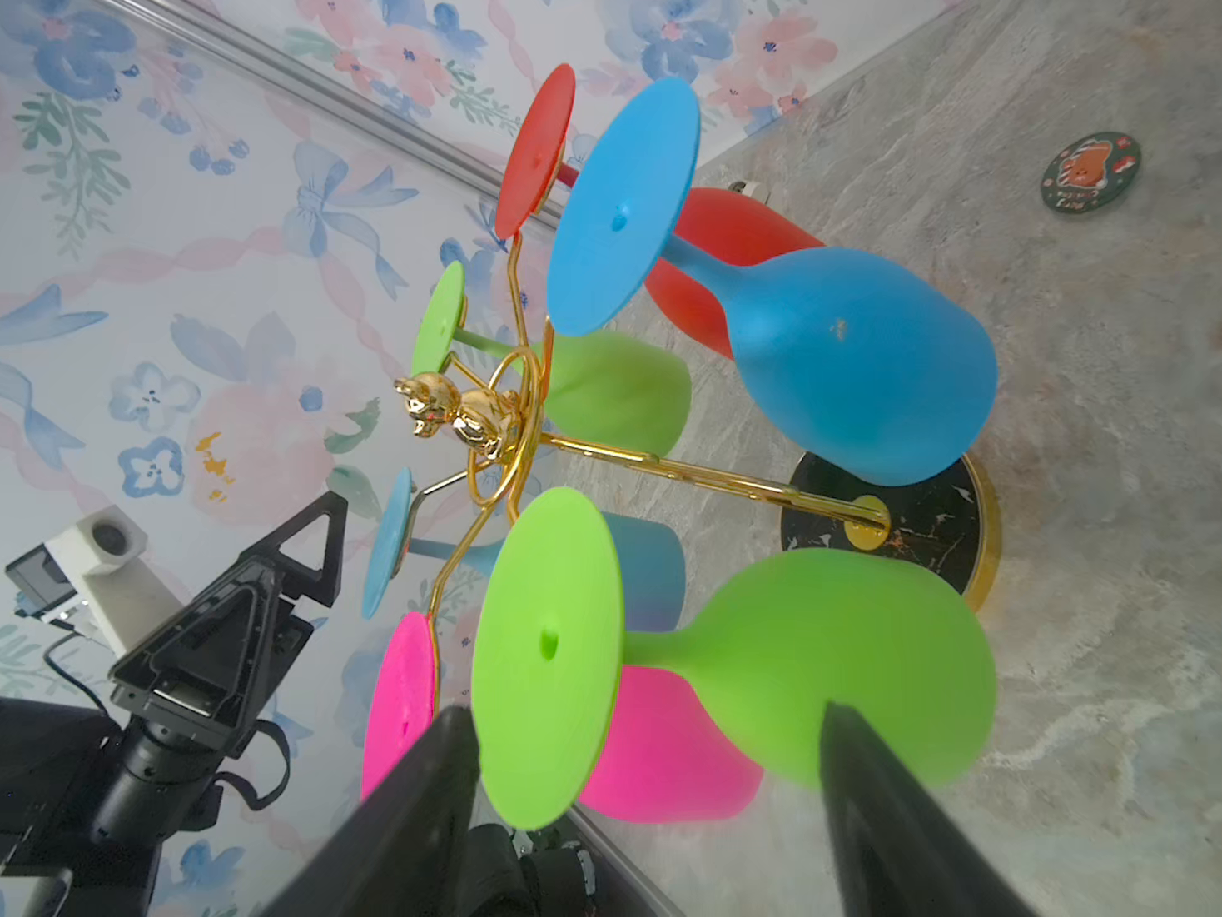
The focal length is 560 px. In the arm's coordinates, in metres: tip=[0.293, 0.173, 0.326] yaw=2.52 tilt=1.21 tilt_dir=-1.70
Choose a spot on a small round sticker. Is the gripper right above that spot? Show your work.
Small round sticker: pixel (1090, 172)
Going straight down, the gripper lands at: (1149, 736)
Gap right in the picture ≈ 0.077 m (measured parallel to the ground, though from here the point appears left of the landing spot)
Gap up in the picture ≈ 0.283 m
Picture right, in the arm's axes = (cos(yaw), sin(yaw)) = (cos(2.52), sin(2.52)) = (-0.813, 0.582)
Picture up, in the arm's axes = (-sin(yaw), cos(yaw)) = (-0.582, -0.813)
Move = gap right × picture right + gap up × picture up = 0.077 × (-0.813, 0.582) + 0.283 × (-0.582, -0.813) = (-0.227, -0.185) m
Target = tip + move = (0.293, 0.173) + (-0.227, -0.185) = (0.066, -0.012) m
Distance to move = √((-0.227)² + (-0.185)²) = 0.293 m
Lined up (within 0.02 m)? 0.293 ≥ 0.02, so no
